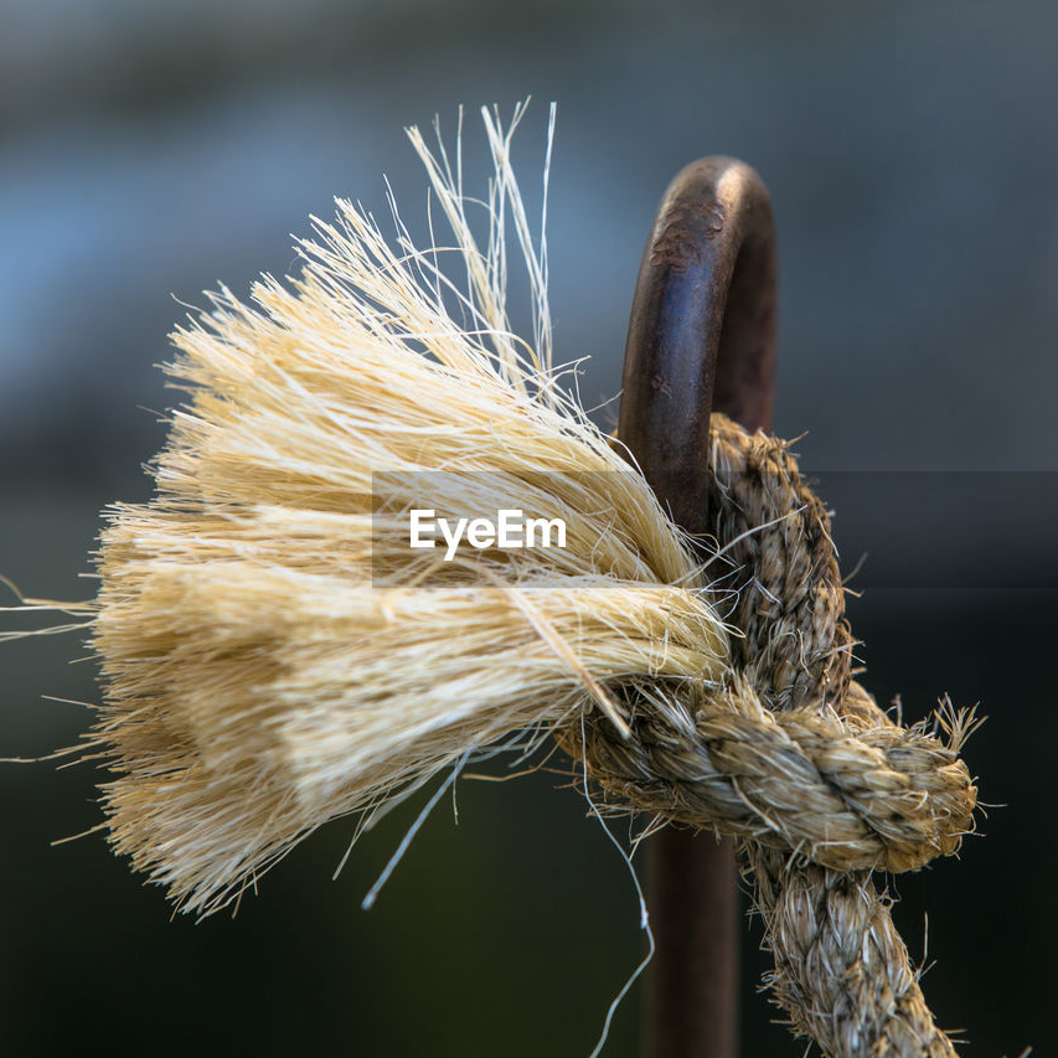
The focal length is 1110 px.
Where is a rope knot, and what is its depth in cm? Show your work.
Position in the image: (784, 701)
Opposite edges: (711, 422), (841, 870)
Span in the image = sqrt((841 - 711)^2 + (870 - 422)^2) = 466 px
True span: about 4.1 cm
Distance from the camera = focal length * true span / span in the image = 1110 * 4.1 / 466 = 9.8 cm
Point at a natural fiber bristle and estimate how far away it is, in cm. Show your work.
Position in the image: (294, 550)
Opposite edges: (161, 881), (511, 124)
Span in the image = sqrt((511 - 161)^2 + (881 - 124)^2) = 834 px
True span: about 7.0 cm
Distance from the camera = focal length * true span / span in the image = 1110 * 7.0 / 834 = 9.3 cm
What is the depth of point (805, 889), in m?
0.100
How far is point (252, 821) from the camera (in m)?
0.094
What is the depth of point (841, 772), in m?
0.094
